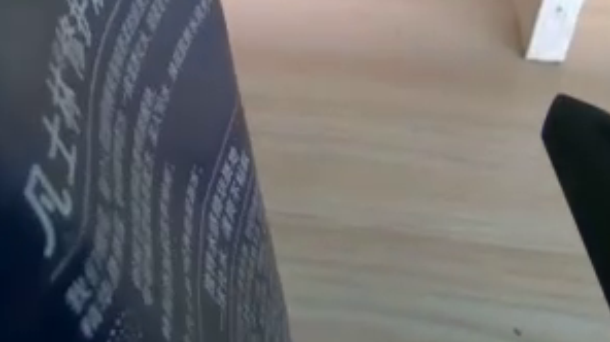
Operator: Could you estimate how far the surface at (293, 75) is from the camera, in m?
Robot: 0.335 m
Operator: Give me the depth of the surface at (318, 91). (Unit: m)
Robot: 0.326 m
Operator: i need the depth for the surface at (285, 60)
(Unit: m)
Robot: 0.344 m
Operator: the depth at the surface at (489, 36), in m?
Robot: 0.357 m
Operator: Depth to the surface at (279, 180), please. (Unit: m)
Robot: 0.283 m
Operator: What's the distance from my viewpoint to the surface at (400, 157), in m?
Robot: 0.292 m
Operator: For this image, determine the depth of the surface at (501, 240). (Unit: m)
Robot: 0.262 m
